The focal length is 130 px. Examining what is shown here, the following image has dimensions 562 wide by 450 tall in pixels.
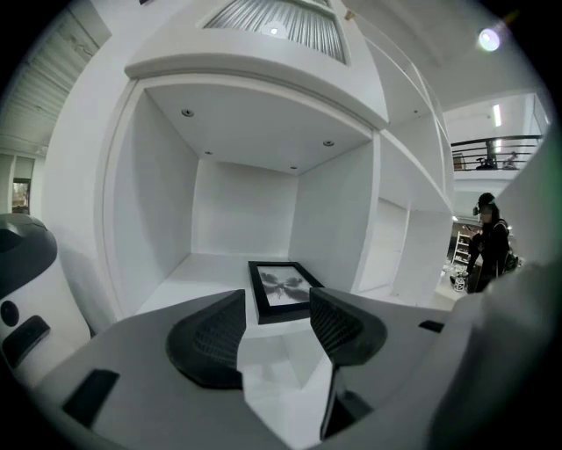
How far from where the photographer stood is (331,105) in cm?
10.0

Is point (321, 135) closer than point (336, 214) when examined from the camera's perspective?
Yes

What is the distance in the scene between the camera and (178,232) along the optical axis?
0.21m

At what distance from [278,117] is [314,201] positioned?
0.545 feet

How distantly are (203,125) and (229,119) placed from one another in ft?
0.13

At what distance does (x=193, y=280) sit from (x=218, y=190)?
0.679 feet

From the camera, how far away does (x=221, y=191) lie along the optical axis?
0.978 ft

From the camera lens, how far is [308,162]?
0.23 meters

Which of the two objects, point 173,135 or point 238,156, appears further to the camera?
point 238,156

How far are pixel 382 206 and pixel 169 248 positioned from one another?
66.6cm

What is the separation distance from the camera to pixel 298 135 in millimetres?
151

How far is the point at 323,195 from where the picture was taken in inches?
8.84

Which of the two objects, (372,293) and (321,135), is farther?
(372,293)

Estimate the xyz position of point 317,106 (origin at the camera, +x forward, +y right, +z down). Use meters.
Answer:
(0.098, 0.036, -0.112)

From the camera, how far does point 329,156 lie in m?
0.19

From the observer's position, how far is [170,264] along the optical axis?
178 mm

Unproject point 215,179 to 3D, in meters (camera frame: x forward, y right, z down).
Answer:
(0.288, -0.153, -0.108)

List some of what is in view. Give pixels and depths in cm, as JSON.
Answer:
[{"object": "shelf", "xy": [211, 263], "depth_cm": 25.8}]
